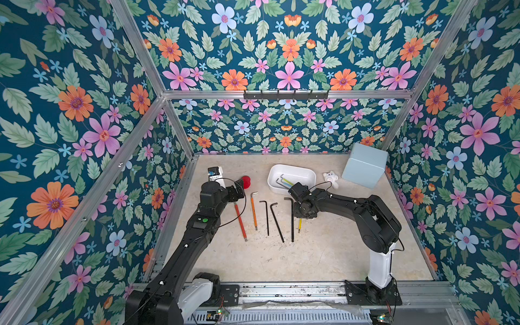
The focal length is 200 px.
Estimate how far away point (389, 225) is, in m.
0.529
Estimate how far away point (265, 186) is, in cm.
107.6
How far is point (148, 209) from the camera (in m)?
0.886
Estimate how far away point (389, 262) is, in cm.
58.5
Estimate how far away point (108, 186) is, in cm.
62.7
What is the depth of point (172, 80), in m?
0.910
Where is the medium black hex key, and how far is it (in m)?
(276, 220), 0.951 m
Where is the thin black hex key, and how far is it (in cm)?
(260, 201), 101.6 cm
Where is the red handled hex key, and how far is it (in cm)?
(246, 239), 89.3 cm
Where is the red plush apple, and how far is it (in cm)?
(246, 179), 109.2 cm
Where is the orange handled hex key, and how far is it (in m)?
(254, 192), 1.046 m
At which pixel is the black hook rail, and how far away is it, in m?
(277, 96), 0.945 m
